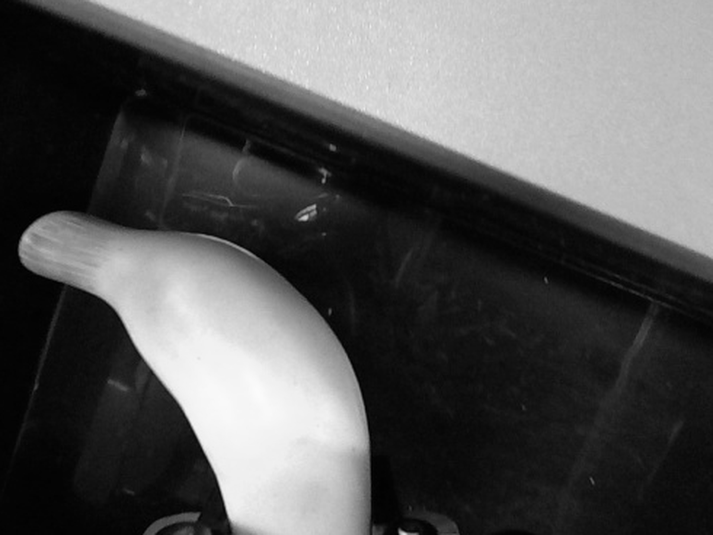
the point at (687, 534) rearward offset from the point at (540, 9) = 31mm
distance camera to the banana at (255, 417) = 116mm
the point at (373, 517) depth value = 125mm
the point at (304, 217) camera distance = 191mm
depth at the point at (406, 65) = 186mm
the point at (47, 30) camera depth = 104mm
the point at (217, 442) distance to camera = 119mm
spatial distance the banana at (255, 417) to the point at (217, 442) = 11mm
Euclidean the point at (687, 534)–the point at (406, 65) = 205mm
